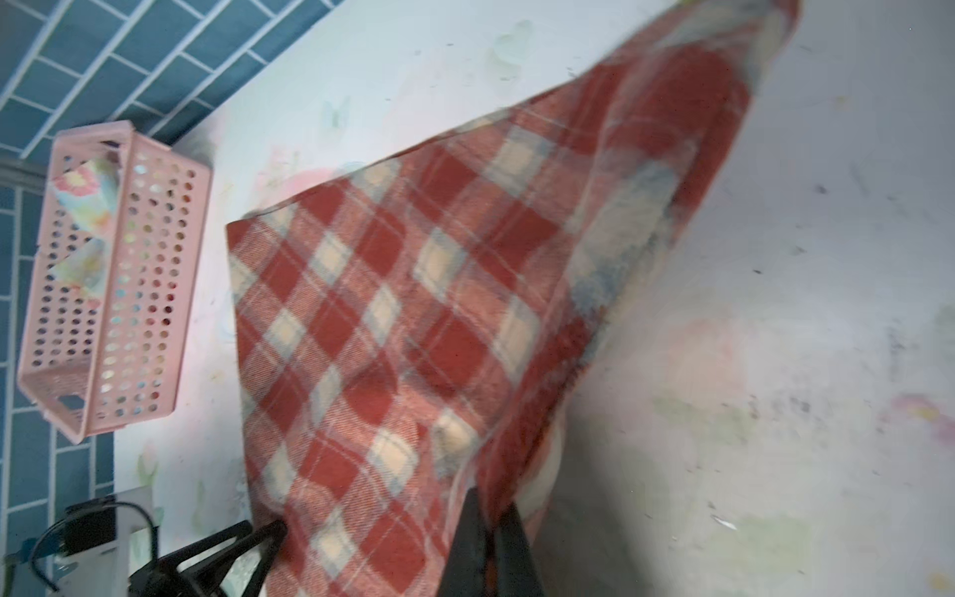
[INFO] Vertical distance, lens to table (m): 0.237
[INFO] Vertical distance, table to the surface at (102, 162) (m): 0.061
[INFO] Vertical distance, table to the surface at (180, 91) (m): 0.017
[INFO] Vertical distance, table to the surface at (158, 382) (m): 0.022
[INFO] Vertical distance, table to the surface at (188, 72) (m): 0.025
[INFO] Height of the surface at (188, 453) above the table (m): 0.000
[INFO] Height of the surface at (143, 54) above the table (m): 0.064
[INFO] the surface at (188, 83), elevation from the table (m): 0.017
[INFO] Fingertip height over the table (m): 0.149
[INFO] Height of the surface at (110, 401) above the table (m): 0.064
